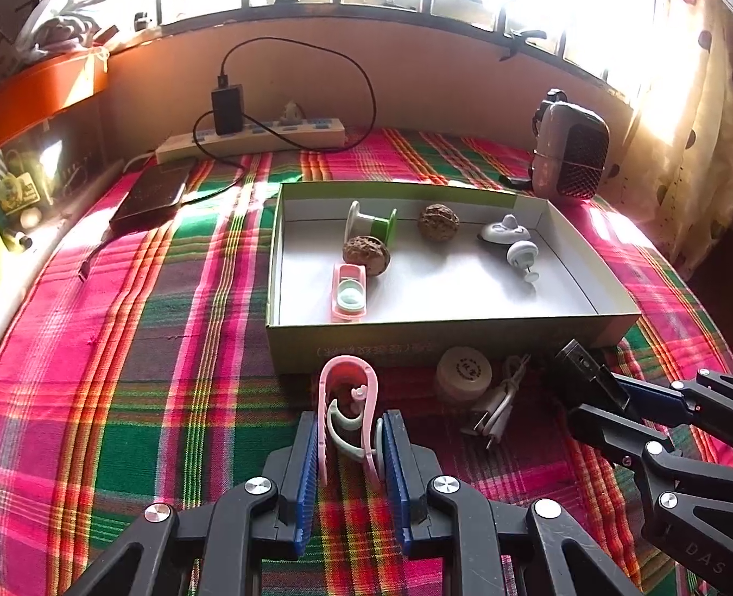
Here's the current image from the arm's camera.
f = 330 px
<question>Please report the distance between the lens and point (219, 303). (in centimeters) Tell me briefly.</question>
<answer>It's about 19.1cm away.</answer>
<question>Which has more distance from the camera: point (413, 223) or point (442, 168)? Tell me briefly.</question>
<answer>It would be point (442, 168).</answer>
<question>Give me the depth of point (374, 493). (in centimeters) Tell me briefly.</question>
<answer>It's roughly 12.2cm from the lens.</answer>
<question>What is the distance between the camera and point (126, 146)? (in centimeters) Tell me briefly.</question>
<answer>It's about 41.8cm away.</answer>
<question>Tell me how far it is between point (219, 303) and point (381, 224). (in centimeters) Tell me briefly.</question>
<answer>Somewhere around 11.5cm.</answer>
